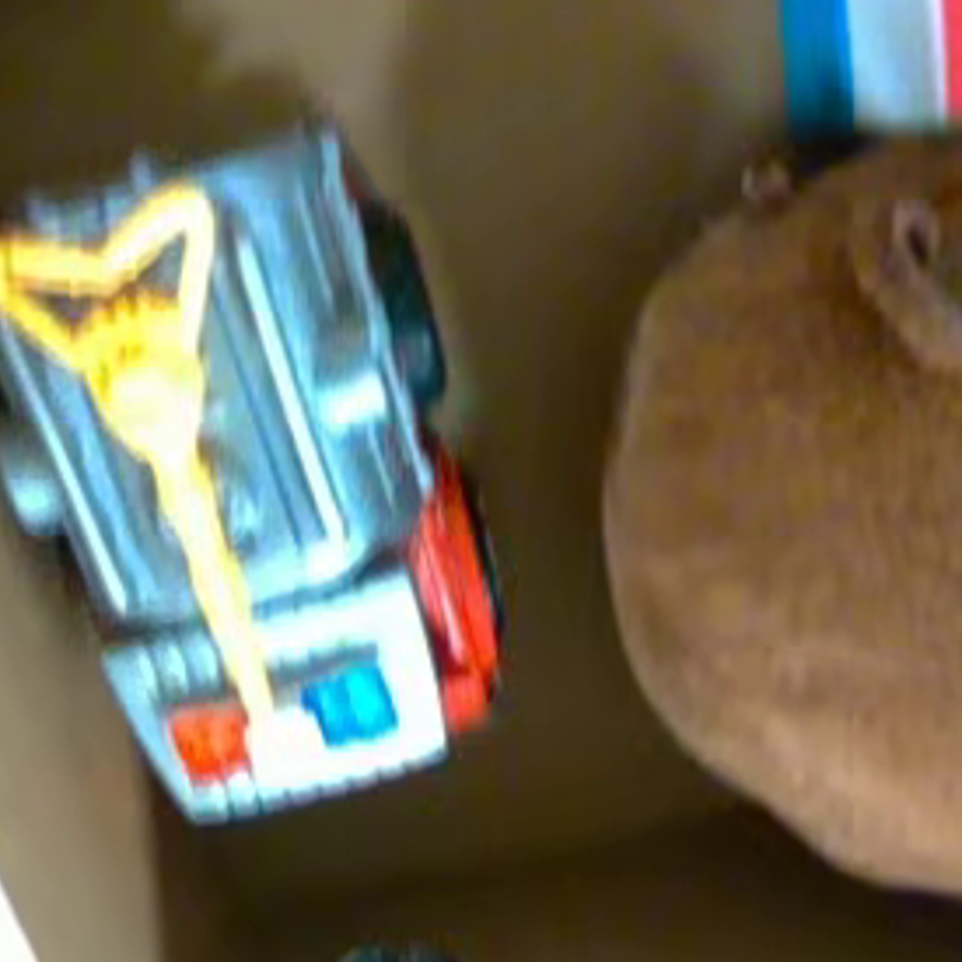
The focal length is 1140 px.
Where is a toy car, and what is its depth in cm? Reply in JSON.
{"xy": [201, 302], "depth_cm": 12.4}
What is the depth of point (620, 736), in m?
0.228
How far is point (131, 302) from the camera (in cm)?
12.2
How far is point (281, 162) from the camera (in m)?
0.127
